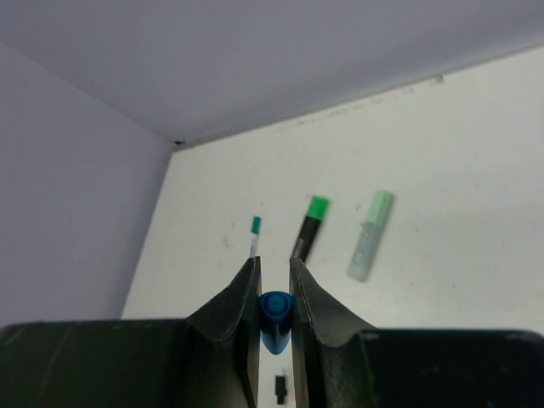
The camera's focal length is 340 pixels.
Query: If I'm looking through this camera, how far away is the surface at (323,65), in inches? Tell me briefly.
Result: In camera coordinates, the surface at (323,65) has a depth of 20.0 in.
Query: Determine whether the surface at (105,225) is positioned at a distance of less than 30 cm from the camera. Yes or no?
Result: no
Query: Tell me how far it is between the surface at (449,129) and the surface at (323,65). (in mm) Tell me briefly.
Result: Between the surface at (449,129) and the surface at (323,65), the distance is 210 mm.
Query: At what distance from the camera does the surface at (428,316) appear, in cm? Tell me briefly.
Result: The surface at (428,316) is at a depth of 35.0 cm.
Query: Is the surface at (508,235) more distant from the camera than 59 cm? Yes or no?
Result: no
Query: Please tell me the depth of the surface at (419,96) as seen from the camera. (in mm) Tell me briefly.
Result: In camera coordinates, the surface at (419,96) has a depth of 453 mm.
